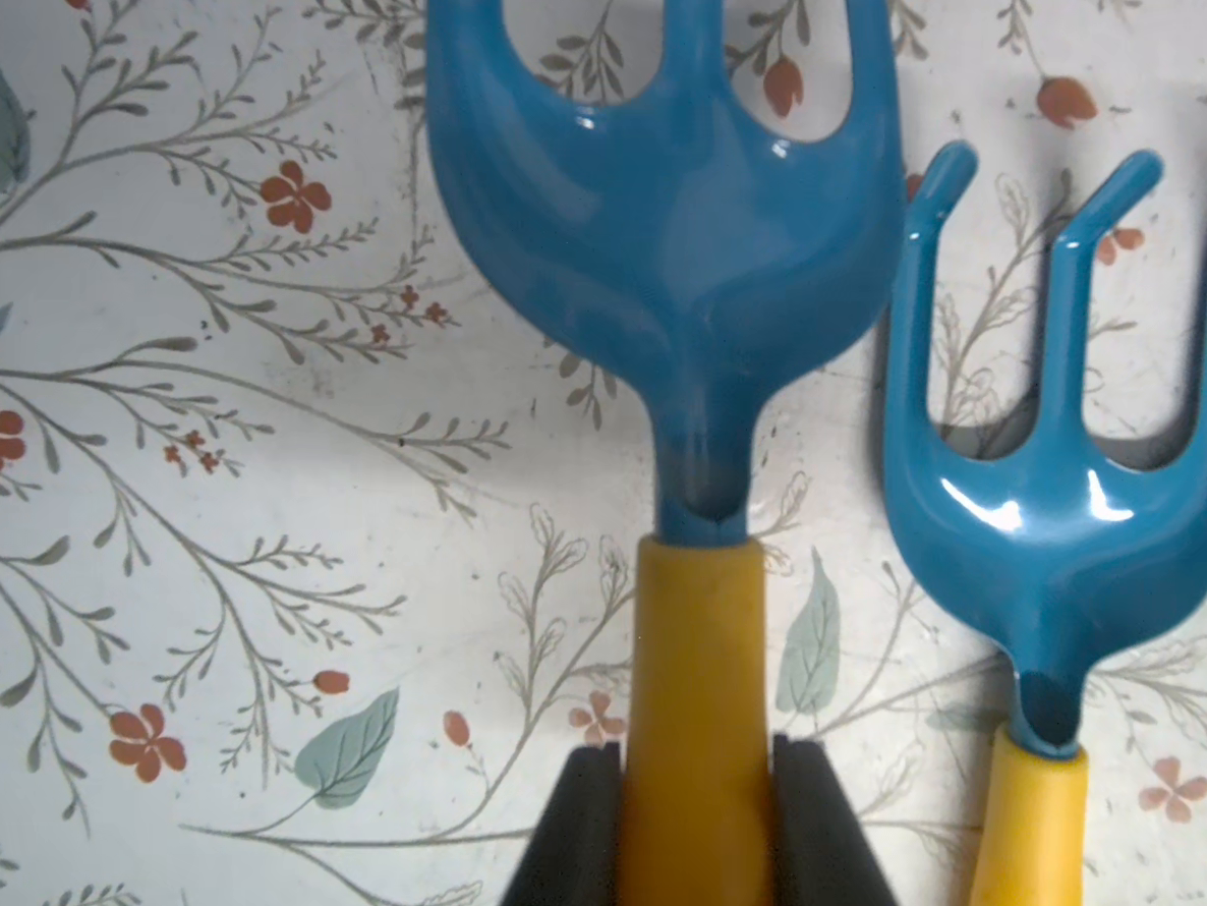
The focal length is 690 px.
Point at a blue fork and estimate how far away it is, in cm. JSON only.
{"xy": [1071, 554], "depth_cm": 14.0}
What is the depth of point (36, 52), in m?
0.150
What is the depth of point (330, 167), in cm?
14.9
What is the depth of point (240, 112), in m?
0.149
